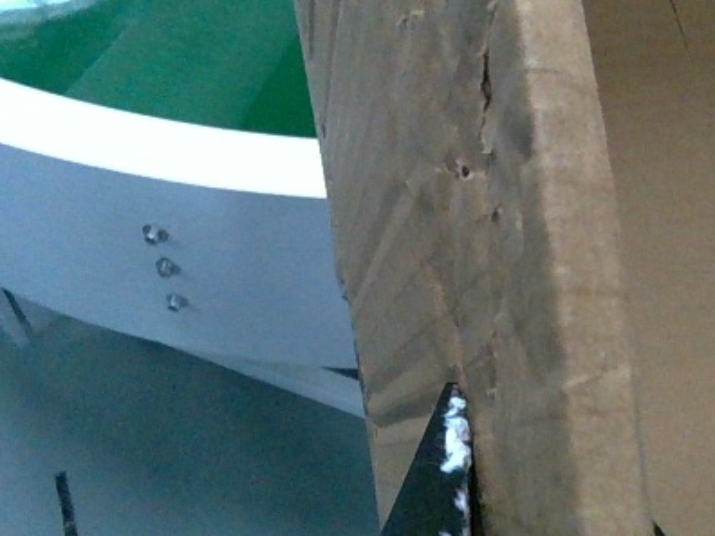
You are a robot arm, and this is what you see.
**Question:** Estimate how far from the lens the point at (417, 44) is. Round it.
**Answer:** The point at (417, 44) sits about 9 cm away.

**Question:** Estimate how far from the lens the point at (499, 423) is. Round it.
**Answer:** The point at (499, 423) sits about 7 cm away.

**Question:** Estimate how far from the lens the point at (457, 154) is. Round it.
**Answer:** The point at (457, 154) sits about 8 cm away.

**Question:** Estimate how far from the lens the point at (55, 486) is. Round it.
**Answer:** The point at (55, 486) sits about 123 cm away.

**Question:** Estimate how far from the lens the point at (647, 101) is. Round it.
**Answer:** The point at (647, 101) sits about 28 cm away.

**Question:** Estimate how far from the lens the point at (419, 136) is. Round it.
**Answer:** The point at (419, 136) sits about 9 cm away.

